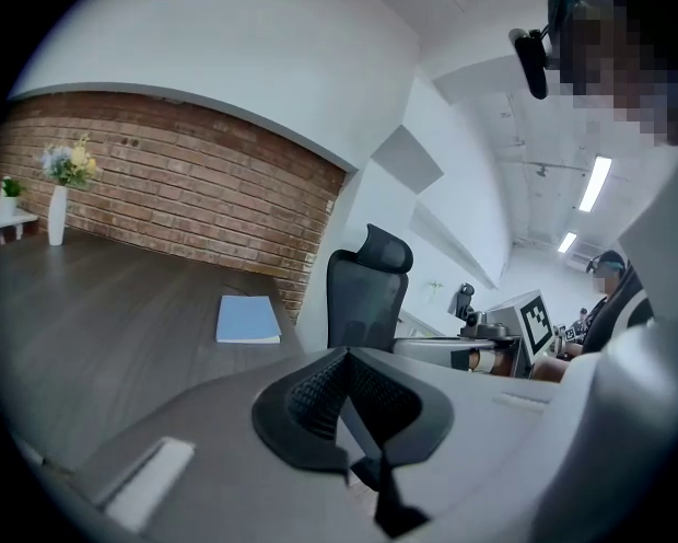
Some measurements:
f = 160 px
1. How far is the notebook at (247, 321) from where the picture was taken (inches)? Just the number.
15.8
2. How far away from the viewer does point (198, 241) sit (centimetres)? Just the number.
61.8
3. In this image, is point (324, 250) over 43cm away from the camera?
yes
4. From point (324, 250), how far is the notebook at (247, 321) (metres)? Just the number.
0.548
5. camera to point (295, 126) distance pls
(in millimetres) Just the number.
548
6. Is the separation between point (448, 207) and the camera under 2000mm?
yes
